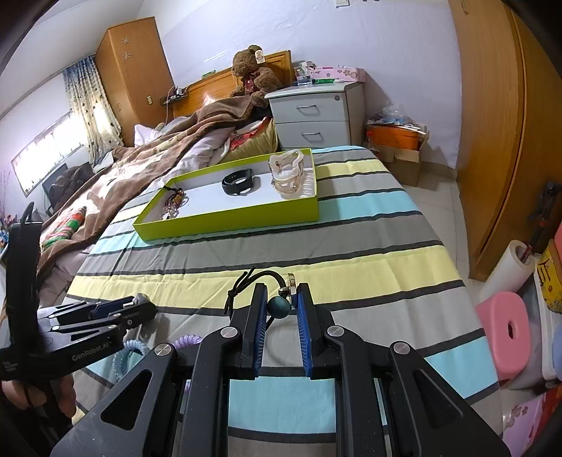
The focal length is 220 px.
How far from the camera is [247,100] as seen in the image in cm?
103.7

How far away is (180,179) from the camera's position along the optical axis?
1.238ft

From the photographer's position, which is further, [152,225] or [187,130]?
[187,130]

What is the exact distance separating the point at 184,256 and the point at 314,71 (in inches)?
47.70

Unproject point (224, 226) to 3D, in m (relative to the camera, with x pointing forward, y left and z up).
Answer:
(0.253, 0.066, 0.012)

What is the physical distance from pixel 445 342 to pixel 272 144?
3.534ft

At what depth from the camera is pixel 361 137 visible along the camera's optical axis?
1010 millimetres

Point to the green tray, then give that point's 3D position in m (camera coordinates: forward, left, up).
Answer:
(228, 224), at (0.251, 0.060, 0.013)

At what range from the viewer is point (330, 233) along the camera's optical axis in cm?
22.1

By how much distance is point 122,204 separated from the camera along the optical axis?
570 mm

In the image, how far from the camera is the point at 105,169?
4.526 ft

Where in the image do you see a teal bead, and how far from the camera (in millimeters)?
(279, 306), 116 millimeters

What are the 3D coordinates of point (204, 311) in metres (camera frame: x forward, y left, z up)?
(0.182, 0.069, -0.069)

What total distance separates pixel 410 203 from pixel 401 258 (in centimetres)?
9.1

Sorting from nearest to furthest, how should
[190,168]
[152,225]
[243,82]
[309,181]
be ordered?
[152,225], [309,181], [190,168], [243,82]

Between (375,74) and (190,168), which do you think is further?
(375,74)

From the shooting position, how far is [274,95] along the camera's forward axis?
85.7cm

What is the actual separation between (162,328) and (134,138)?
244.9cm

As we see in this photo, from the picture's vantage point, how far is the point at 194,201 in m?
0.337
